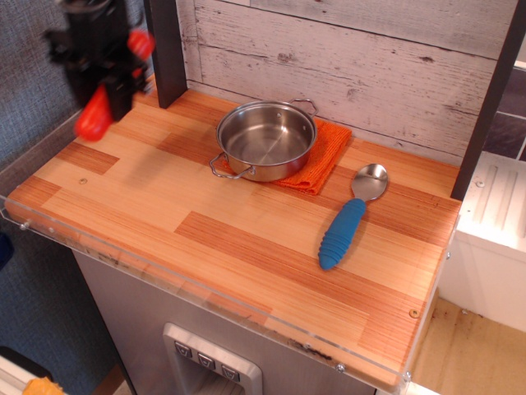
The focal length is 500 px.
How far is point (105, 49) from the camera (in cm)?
41.1
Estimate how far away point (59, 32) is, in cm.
43.1
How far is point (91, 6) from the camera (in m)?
0.376
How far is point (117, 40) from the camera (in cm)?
42.1
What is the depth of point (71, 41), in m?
0.423
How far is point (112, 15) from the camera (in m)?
0.404
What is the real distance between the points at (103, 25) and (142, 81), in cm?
5.1
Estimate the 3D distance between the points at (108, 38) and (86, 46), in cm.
1.9
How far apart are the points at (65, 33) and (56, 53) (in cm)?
2.2
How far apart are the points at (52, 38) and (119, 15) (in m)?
0.064
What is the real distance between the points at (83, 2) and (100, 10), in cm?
1.3
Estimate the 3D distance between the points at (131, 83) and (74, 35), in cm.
5.7
